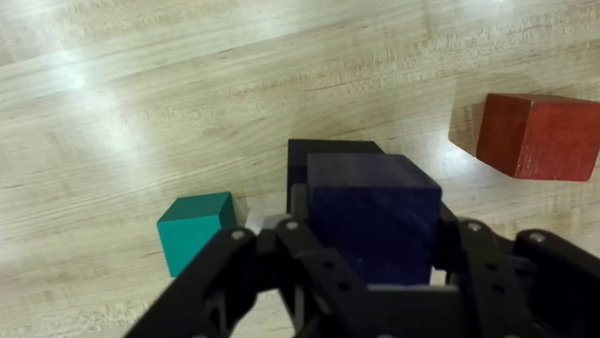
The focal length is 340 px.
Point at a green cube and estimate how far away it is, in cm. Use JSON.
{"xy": [190, 235], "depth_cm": 23.8}
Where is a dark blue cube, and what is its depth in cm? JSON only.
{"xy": [374, 235], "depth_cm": 13.6}
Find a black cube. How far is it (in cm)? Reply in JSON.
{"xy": [328, 146], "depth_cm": 24.9}
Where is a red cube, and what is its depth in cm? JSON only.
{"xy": [555, 139], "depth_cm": 21.2}
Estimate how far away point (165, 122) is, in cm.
26.1
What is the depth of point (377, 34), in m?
0.242
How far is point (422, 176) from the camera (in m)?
0.146
